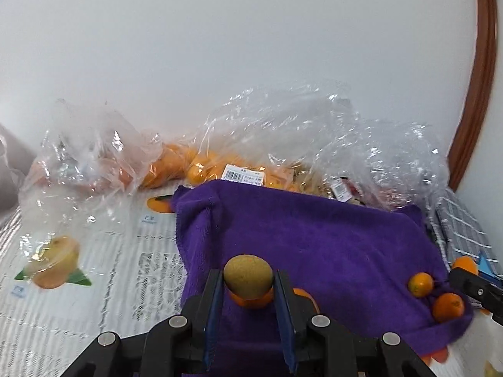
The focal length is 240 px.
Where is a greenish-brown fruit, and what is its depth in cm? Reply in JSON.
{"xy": [247, 276], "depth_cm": 11.5}
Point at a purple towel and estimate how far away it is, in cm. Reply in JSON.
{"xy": [313, 241], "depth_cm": 28.3}
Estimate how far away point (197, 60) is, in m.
0.318
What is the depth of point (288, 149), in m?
0.371
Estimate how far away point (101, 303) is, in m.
0.159
